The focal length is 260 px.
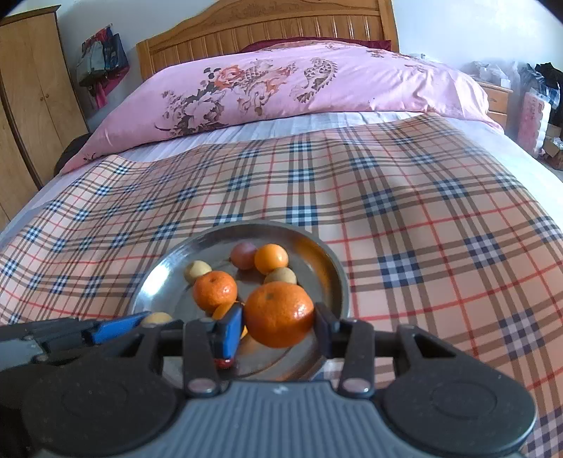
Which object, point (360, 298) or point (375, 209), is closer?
point (360, 298)

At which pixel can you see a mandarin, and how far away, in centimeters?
(279,314), 12.5 centimeters

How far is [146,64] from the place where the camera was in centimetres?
154.3

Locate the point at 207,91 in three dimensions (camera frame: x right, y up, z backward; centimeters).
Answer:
(-23.0, 48.9, -69.7)

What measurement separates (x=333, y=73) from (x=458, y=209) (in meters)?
0.665

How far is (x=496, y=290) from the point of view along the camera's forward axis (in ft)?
0.603

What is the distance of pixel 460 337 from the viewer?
0.575ft

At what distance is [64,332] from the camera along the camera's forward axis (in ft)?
0.419

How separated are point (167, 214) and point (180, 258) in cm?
15.3

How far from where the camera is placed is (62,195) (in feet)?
1.595

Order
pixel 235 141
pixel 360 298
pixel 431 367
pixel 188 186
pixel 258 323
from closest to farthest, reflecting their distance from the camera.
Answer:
pixel 431 367 < pixel 258 323 < pixel 360 298 < pixel 188 186 < pixel 235 141

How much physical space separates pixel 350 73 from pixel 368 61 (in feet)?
0.503

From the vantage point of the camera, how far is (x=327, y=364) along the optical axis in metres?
0.193

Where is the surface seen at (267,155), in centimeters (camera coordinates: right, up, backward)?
(-2.5, 17.1, -46.6)

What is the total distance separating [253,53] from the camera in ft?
2.696

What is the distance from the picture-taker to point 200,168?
0.494 meters

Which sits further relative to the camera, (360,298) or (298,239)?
(298,239)

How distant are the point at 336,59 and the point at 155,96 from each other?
2.079 ft
